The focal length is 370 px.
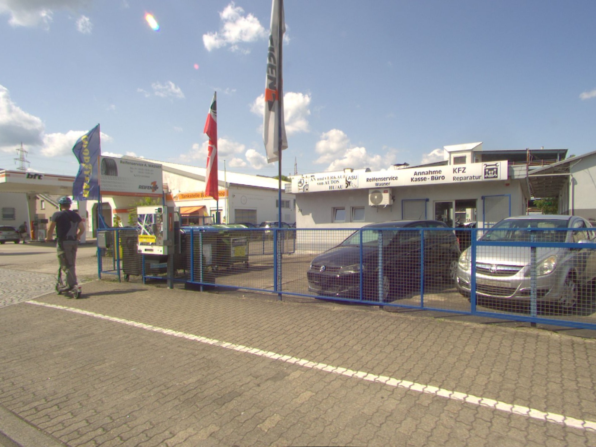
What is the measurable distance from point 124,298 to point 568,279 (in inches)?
298

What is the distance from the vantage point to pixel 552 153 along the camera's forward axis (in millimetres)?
63515

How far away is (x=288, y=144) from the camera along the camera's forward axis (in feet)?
21.8

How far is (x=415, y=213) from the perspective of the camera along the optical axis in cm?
1450

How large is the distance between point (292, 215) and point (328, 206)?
21377mm

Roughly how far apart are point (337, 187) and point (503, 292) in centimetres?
1083

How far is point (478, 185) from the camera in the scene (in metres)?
13.1

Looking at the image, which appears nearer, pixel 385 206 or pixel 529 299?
pixel 529 299

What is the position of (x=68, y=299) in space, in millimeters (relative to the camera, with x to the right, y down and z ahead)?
(-4518, 1444, 7506)

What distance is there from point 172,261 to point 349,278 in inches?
174

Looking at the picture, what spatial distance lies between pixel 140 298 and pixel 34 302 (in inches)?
82.2

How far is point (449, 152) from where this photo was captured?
241 feet

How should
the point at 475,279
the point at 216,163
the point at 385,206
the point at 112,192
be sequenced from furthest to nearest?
the point at 385,206
the point at 216,163
the point at 112,192
the point at 475,279

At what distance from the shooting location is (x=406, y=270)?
5329mm

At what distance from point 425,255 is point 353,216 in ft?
36.8

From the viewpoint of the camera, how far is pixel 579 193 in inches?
1046

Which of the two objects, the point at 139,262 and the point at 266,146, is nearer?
the point at 266,146

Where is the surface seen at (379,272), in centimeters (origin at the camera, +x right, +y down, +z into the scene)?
(147, 83, 645)

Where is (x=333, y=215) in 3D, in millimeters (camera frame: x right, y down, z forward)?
(1649, -346, 16789)

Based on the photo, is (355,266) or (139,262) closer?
(355,266)

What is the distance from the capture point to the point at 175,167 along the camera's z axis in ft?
115

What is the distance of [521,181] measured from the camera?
12765mm

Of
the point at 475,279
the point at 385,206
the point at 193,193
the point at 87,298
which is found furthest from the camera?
the point at 193,193
